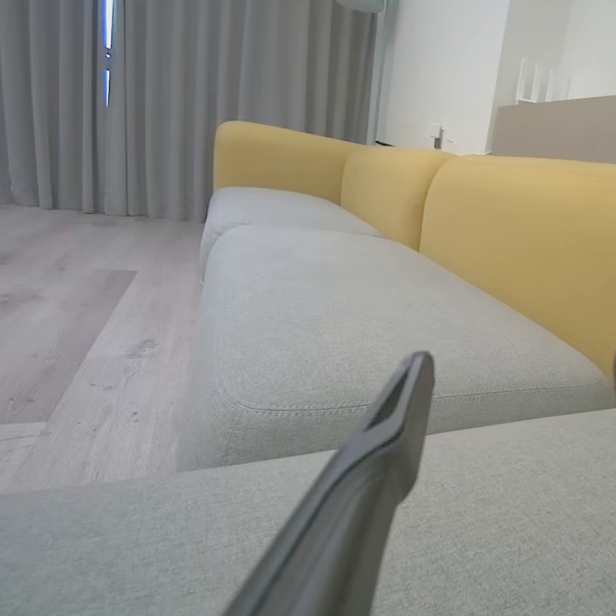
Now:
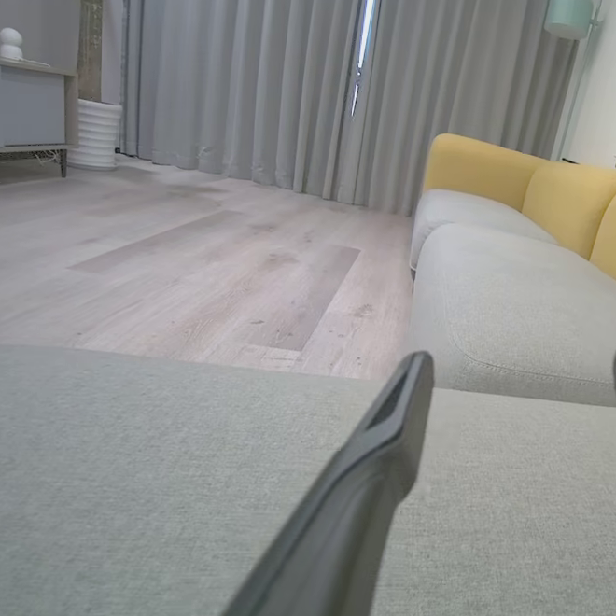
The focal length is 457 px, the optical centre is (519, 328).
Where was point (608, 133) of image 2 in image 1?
[421, 111]
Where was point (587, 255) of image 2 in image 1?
[415, 245]
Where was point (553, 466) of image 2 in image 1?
hidden
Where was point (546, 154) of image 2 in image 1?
[360, 138]
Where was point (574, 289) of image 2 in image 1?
[393, 287]
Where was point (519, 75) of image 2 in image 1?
[315, 52]
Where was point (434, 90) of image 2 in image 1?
[212, 71]
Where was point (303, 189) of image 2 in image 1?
[54, 204]
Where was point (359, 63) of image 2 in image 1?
[107, 42]
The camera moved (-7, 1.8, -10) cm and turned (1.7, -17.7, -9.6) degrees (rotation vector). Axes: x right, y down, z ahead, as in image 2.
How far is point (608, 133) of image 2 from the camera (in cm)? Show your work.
In image 1: (421, 111)
Lens distortion: small
Corrected for the turn = (421, 111) rotated by (-1.7, 17.7, 9.6) degrees = (599, 127)
Disparity in x = 599 − 608 = -9 px, too small to triangulate
Depth ≈ 256.3 cm
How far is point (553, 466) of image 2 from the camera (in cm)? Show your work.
In image 1: hidden, so can't triangulate
Depth ≈ 33.9 cm
